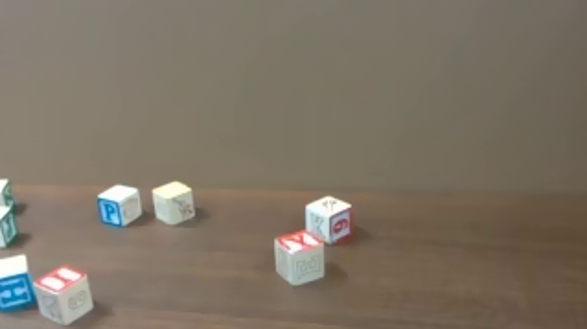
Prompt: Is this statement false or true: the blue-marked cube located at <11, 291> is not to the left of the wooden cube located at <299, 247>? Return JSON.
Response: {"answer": "false"}

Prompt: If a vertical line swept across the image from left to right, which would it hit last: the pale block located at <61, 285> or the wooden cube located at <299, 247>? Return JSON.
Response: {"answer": "the wooden cube"}

